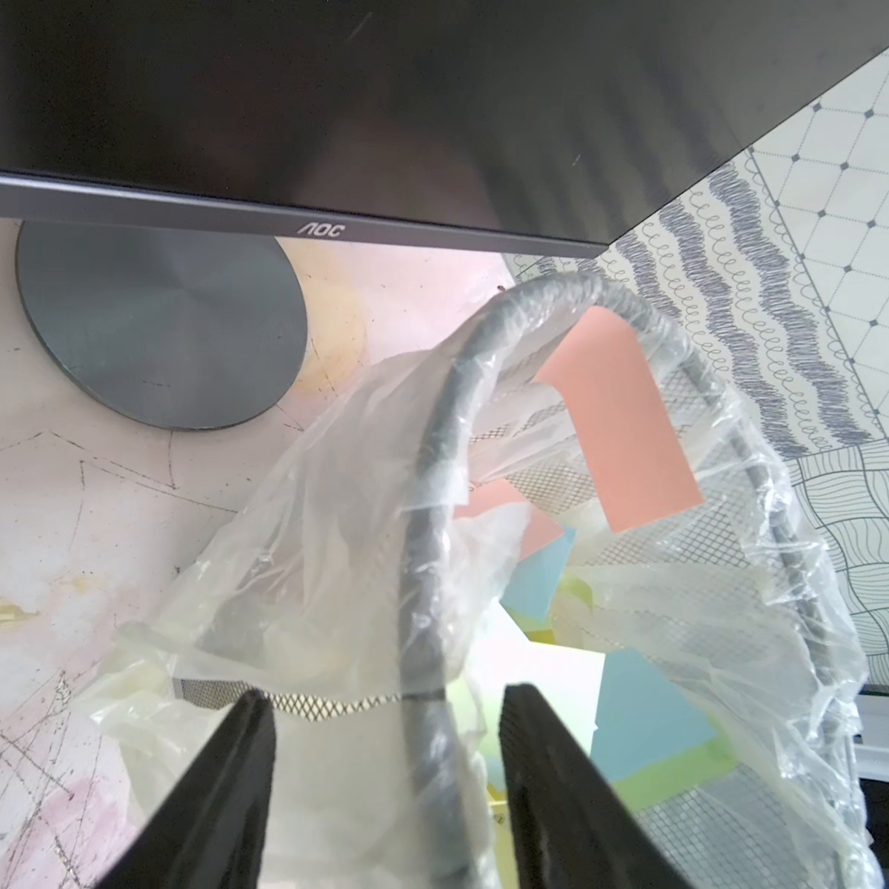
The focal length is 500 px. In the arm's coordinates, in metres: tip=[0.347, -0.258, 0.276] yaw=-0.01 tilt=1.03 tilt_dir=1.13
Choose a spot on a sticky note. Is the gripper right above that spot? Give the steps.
Sticky note: pixel (598, 368)
Where the gripper would land: (389, 715)
Gap right in the image ≈ 0.116 m
Gap up in the image ≈ 0.116 m
Image right, in the arm's axes = (cos(yaw), sin(yaw)) = (cos(-0.01), sin(-0.01)) = (1.000, -0.010)
Image up, in the arm's axes = (-sin(yaw), cos(yaw)) = (0.010, 1.000)
Move = gap right · image right + gap up · image up = 0.116 · (1.000, -0.010) + 0.116 · (0.010, 1.000) = (0.117, 0.115) m
Target = tip + move = (0.347, -0.258) + (0.117, 0.115) = (0.464, -0.143) m
Distance to move = √(0.117² + 0.115²) = 0.164 m
Lined up (within 0.02 m)? 0.164 ≥ 0.02, so no
